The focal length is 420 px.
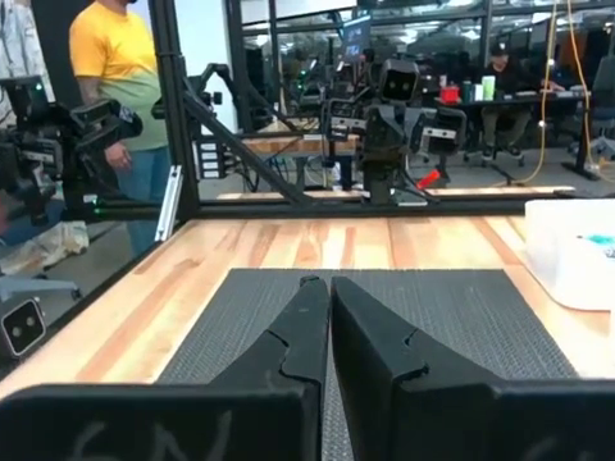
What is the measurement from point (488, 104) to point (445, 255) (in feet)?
12.594

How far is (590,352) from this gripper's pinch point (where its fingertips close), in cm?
37.1

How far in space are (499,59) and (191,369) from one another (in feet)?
14.909

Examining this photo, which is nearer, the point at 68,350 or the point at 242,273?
the point at 68,350

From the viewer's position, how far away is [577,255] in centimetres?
41.8

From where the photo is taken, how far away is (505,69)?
4.071 m

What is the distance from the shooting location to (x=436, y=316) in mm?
442

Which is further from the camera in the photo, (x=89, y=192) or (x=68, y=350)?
(x=89, y=192)

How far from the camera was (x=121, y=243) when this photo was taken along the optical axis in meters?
3.020

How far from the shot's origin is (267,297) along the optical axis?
1.631 feet

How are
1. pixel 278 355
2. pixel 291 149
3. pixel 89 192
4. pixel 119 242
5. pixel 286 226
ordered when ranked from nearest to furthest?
1. pixel 278 355
2. pixel 286 226
3. pixel 89 192
4. pixel 291 149
5. pixel 119 242

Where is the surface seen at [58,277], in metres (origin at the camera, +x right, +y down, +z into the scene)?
(-1.536, 0.288, 2.506)

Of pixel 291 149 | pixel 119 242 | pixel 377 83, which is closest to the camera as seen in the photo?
pixel 377 83

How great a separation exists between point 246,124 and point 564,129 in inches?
149.01

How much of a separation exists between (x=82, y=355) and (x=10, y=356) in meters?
0.061

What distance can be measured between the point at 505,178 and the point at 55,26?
396.0 cm

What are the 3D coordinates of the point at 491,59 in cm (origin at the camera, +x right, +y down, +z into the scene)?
(179.5, -167.5, 408.3)

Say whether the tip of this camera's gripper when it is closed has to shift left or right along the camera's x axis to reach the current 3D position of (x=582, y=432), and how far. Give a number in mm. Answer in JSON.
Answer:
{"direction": "right", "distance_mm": 16}

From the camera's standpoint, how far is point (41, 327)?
41.6 centimetres

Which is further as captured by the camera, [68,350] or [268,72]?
[268,72]

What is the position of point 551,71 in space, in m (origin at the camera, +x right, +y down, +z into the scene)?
(2.374, -1.554, 4.072)

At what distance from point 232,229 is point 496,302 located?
447mm

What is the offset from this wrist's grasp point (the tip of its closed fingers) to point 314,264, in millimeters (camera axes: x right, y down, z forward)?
(2, 29, 469)

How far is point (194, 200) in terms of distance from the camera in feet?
2.600

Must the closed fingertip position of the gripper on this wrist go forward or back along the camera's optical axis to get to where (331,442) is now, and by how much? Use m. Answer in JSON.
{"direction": "forward", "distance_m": 0.183}

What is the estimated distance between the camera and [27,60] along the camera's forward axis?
2.584 meters

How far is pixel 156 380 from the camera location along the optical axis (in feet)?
1.182
